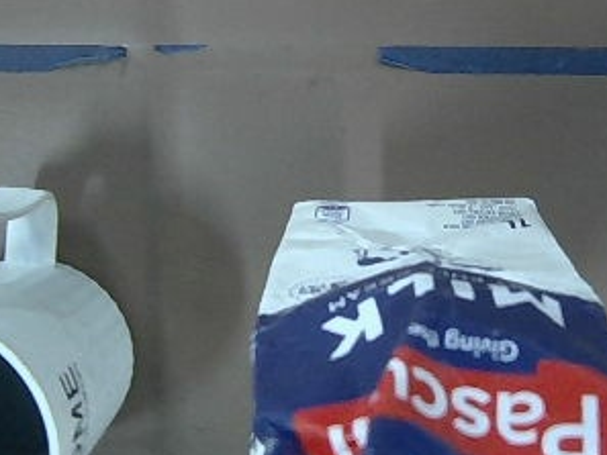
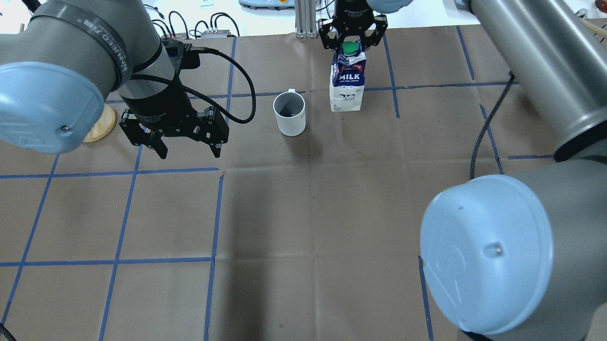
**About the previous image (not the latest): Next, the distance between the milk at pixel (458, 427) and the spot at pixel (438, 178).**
22.1 cm

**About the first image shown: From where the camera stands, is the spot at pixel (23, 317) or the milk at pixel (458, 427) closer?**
the milk at pixel (458, 427)

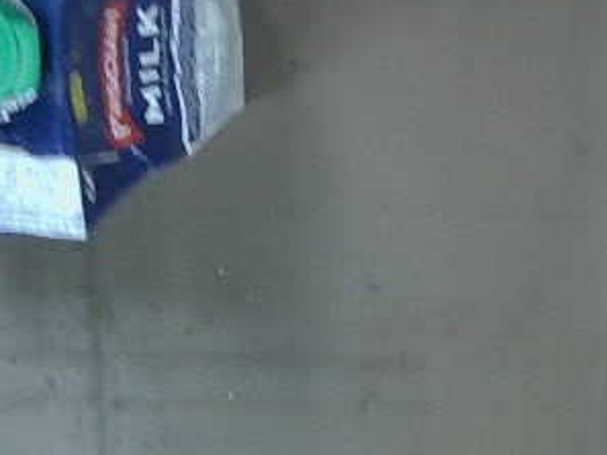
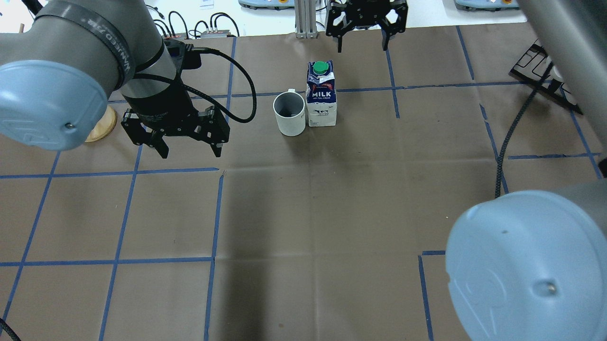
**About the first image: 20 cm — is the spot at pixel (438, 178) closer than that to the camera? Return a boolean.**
false

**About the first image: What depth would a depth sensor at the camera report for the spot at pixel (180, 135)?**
35.7 cm

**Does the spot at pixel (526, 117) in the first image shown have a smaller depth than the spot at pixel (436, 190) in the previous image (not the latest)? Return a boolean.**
true

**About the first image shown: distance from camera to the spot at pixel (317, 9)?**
34.5 cm

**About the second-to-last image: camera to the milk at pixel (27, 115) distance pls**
24.7 cm

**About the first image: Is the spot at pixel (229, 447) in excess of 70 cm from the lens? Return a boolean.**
false

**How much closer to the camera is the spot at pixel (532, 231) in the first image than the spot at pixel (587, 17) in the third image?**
17.7 cm

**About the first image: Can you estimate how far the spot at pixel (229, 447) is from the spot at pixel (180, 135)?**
12.4 cm

